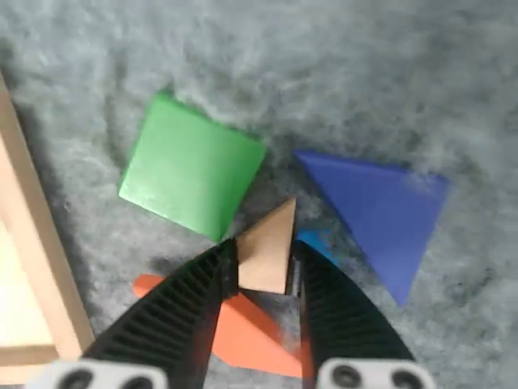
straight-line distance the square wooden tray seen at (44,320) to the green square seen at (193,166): 3.7 inches.
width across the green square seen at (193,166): 1.4 inches.
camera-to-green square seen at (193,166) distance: 4.3 inches.
